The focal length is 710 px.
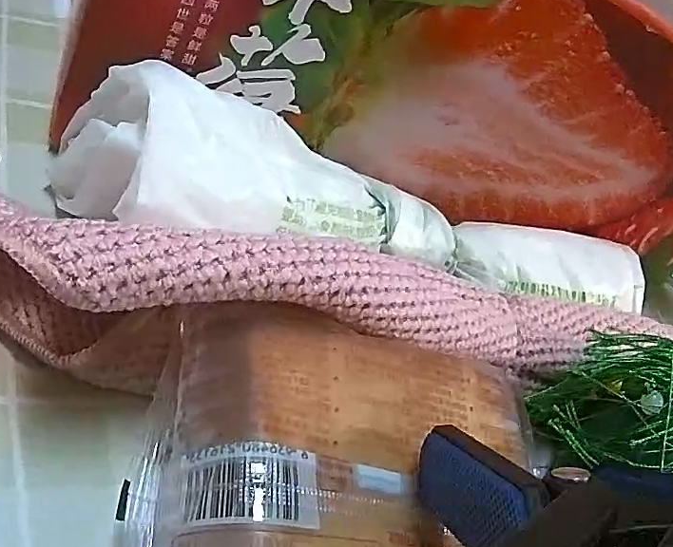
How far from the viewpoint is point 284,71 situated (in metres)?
0.22

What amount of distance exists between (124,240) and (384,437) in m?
0.07

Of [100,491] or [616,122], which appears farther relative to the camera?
[616,122]

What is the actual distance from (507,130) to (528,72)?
0.082 ft

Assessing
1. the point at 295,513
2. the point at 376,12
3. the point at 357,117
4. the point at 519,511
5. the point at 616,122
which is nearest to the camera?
the point at 519,511

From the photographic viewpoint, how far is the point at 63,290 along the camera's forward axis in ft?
0.45

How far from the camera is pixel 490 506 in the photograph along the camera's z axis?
12.0 centimetres

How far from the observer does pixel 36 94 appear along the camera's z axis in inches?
9.43

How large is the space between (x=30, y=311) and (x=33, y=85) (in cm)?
11.9

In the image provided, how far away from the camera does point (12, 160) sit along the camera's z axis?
21.3cm

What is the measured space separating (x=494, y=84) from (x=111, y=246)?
0.15 metres

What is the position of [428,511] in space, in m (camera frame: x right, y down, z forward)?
(0.022, 0.052, 0.150)

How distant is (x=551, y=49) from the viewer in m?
0.23

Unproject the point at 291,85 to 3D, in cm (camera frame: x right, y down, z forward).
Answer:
(-1.3, -6.0, 22.2)

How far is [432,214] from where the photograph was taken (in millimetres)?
248

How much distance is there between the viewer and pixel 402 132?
0.24 metres

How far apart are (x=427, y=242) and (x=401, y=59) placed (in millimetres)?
62

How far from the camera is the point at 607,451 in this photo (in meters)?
0.21

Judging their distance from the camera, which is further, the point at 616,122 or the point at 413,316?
the point at 616,122

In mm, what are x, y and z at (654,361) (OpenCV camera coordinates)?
(107, 29, 219)

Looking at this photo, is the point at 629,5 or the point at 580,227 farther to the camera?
the point at 580,227

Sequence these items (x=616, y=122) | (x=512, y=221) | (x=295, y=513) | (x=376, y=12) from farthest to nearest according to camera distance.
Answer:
(x=512, y=221)
(x=616, y=122)
(x=376, y=12)
(x=295, y=513)

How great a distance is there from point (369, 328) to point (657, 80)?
0.16 m
